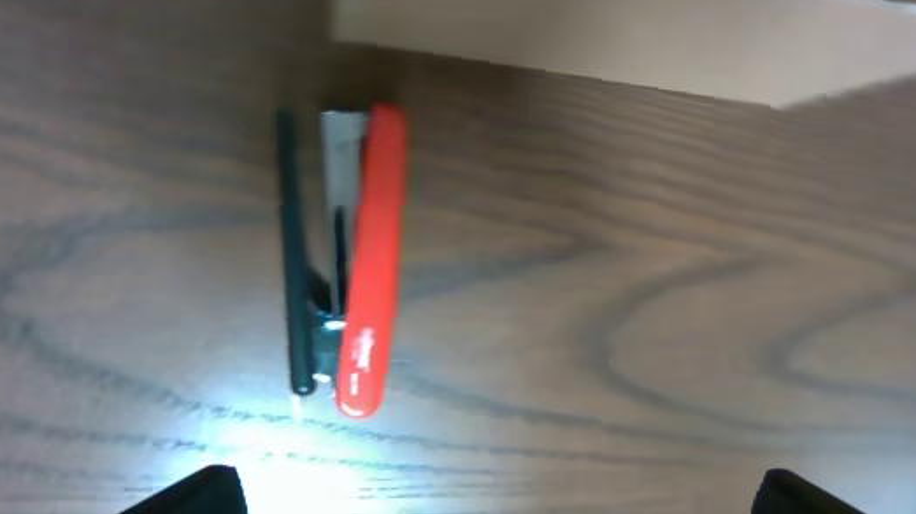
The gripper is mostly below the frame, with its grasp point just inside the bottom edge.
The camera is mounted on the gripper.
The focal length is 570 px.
**Question:** Does the ray from the fingers go within 30 mm of the red stapler at (364, 260)? (yes/no)
**Answer:** no

**Question:** would 70 mm of forward travel leave the gripper short of the red stapler at (364, 260)
(yes/no)
**Answer:** yes

